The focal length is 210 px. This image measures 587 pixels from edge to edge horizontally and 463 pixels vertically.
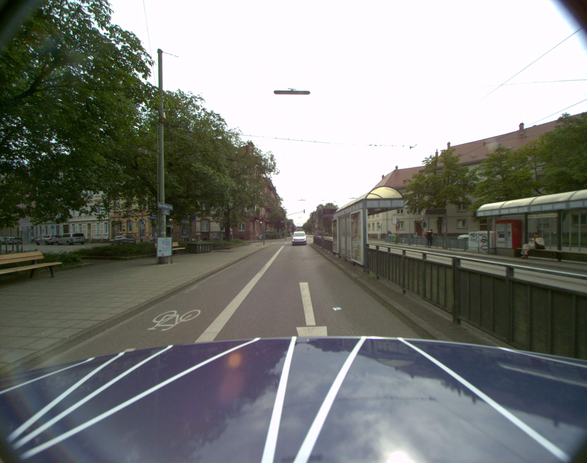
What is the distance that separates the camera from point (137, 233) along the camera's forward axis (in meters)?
33.9

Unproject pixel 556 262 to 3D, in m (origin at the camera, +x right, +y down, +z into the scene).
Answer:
(12.12, 1.32, 9.54)

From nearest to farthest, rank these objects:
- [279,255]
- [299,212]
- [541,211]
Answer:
[541,211]
[279,255]
[299,212]

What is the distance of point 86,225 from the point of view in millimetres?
39503

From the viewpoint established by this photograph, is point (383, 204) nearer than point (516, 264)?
Yes

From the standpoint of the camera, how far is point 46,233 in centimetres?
4562

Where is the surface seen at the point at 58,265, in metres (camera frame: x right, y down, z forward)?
(-8.92, 1.21, 7.80)

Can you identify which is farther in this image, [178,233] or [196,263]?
[178,233]

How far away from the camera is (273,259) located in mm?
13076

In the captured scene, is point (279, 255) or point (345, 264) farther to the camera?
point (279, 255)

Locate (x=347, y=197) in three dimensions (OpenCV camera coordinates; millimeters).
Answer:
(11157, -7615, 43600)

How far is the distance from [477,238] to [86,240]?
2027 inches

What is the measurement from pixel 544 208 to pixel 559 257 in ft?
8.45

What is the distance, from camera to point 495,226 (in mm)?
11863

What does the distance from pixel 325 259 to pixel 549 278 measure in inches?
332

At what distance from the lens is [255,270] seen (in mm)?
9401

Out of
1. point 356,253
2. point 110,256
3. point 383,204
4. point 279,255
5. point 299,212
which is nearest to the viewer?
point 383,204

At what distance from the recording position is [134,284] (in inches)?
256

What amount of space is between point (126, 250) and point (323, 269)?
10641 millimetres

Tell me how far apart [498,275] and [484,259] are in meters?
4.29

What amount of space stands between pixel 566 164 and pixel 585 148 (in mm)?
1644

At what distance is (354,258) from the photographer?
749 cm

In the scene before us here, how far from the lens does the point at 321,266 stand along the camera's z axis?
9.81m
